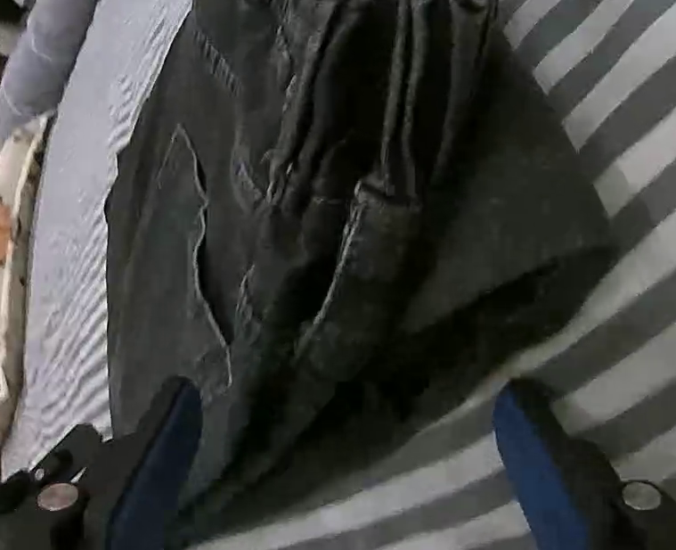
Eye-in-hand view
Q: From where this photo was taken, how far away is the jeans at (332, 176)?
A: ~0.109 metres.
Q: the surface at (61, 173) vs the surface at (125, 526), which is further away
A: The surface at (61, 173).
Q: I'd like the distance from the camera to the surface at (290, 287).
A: ~0.122 metres.
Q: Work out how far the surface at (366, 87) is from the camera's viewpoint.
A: ~0.101 metres.
